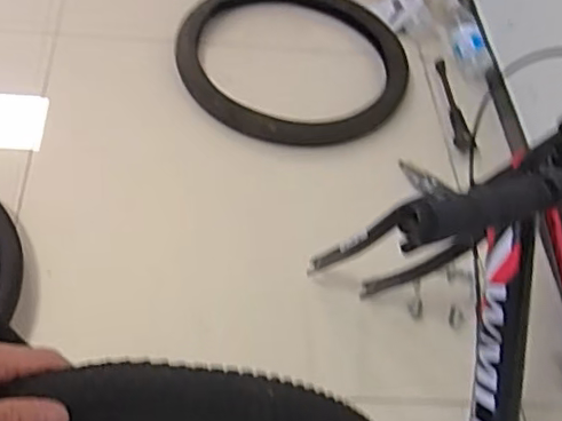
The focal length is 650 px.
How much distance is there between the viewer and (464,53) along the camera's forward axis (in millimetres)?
1391

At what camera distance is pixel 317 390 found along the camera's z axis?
47.8cm

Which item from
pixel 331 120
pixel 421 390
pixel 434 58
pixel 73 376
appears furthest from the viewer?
pixel 434 58

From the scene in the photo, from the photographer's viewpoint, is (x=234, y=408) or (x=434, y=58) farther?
(x=434, y=58)

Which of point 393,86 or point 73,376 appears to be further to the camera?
point 393,86

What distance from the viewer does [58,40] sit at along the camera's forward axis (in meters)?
1.353

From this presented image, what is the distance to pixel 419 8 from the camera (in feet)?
4.792

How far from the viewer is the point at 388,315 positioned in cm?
103.9

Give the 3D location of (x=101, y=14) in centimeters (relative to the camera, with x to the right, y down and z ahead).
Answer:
(-39.0, -42.1, 139.2)

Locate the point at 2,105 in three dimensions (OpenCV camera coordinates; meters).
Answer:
(-0.634, -0.238, 1.438)

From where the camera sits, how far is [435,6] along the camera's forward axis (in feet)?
5.158

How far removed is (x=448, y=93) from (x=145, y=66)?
61.4 cm

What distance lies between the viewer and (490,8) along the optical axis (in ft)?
5.788

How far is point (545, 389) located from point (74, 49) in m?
1.083

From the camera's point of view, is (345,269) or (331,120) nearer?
(345,269)

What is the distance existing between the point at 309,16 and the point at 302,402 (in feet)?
3.689

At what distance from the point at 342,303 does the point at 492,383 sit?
0.388m

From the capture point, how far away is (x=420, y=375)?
3.249 ft

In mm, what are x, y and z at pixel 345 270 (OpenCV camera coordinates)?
(100, 98, 1054)

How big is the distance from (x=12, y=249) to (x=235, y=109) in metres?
0.491

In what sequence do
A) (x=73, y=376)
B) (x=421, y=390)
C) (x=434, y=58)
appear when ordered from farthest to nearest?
1. (x=434, y=58)
2. (x=421, y=390)
3. (x=73, y=376)

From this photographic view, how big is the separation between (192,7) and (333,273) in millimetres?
663

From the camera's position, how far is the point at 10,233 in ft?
3.363
